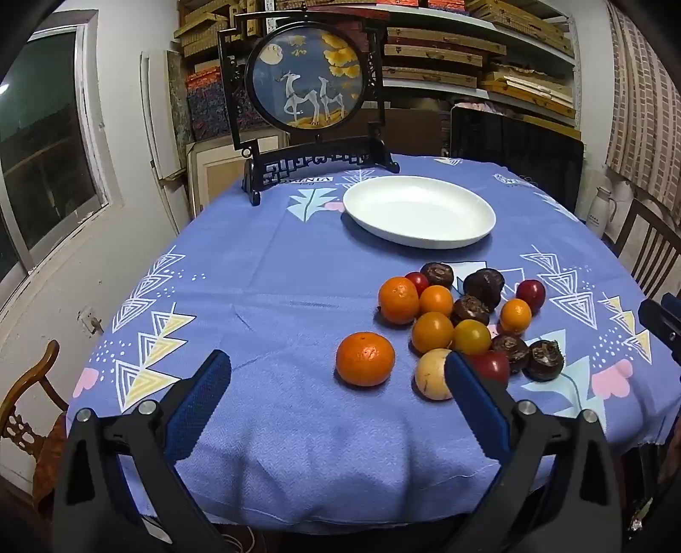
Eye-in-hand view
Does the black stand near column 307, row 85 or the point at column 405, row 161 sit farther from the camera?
point at column 405, row 161

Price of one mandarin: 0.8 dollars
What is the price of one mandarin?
One mandarin costs 0.8 dollars.

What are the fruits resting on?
They are resting on a table covered with a patterned blue cloth.

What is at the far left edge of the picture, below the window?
Part of a brown wooden chair.

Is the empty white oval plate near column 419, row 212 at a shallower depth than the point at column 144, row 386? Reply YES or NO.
NO.

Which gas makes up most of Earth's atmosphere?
Nitrogen.

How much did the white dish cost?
Can't tell from the photo.

